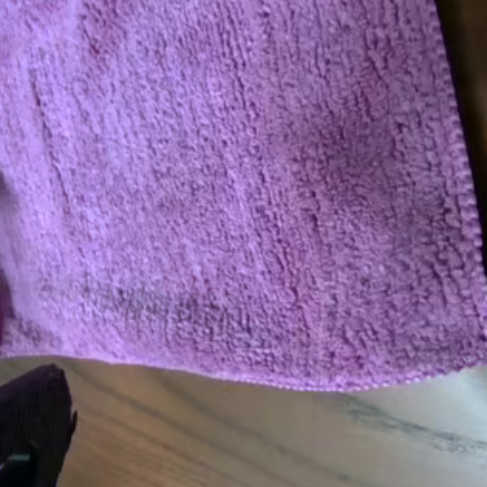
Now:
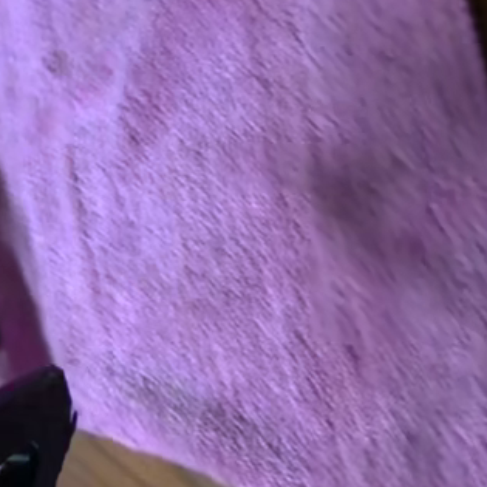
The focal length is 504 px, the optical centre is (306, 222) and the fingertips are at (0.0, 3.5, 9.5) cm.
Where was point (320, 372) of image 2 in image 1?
[282, 241]
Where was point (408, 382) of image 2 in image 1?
[360, 232]
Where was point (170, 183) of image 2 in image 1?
[132, 87]
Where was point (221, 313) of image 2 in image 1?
[187, 205]
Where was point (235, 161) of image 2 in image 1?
[193, 53]
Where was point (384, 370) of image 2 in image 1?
[338, 226]
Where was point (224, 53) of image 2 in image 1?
out of view
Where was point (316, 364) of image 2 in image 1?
[277, 234]
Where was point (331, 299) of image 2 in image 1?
[287, 167]
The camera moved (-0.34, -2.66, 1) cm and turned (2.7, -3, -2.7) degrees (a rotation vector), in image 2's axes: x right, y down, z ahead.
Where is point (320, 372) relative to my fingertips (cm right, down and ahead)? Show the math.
In image 1: (282, 241)
Lens distortion: small
Without the rotation = (282, 241) rotated by (-2.7, 3, 2.7) degrees = (307, 264)
Shift in y = 264 - 372 = -108 px
Pixels from centre = 264 - 222 = 42 px
Depth = (focal length * move down - pixels from centre * move ahead) / shift = (504 * (-2.66) - 42 * 1) / (-108) = (-1340.64 - 42) / (-108) = -1382.64 / (-108) = 12.8 cm
Right of the camera = (x - centre x) * depth / focal length = (320 - 306) * 12.8 / 504 = 0.4 cm
Down from the camera = (y - centre y) * depth / focal length = (372 - 222) * 12.8 / 504 = 3.8 cm
From the fingertips = (right, down, depth) - fingertips = (0.4, 3.8, 12.8) - (0.0, 3.5, 9.5) = (0.4, 0.3, 3.3) cm
If I closed now, would that point be between the fingertips? no
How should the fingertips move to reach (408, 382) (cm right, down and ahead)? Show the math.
In image 1: (360, 232)
Lens distortion: small
Without the rotation = (360, 232) rotated by (-2.7, 3, 2.7) degrees = (386, 259)
Shift in y = 259 - 382 = -123 px
Pixels from centre = 259 - 222 = 37 px
Depth = (focal length * move down - pixels from centre * move ahead) / shift = (504 * (-2.66) - 37 * 1) / (-123) = (-1340.64 - 37) / (-123) = -1377.64 / (-123) = 11.2 cm
Right of the camera = (x - centre x) * depth / focal length = (408 - 306) * 11.2 / 504 = 2.3 cm
Down from the camera = (y - centre y) * depth / focal length = (382 - 222) * 11.2 / 504 = 3.6 cm
From the fingertips = (right, down, depth) - fingertips = (2.3, 3.6, 11.2) - (0.0, 3.5, 9.5) = (2.3, 0.1, 1.7) cm
If I closed now, would that point be between the fingertips? no
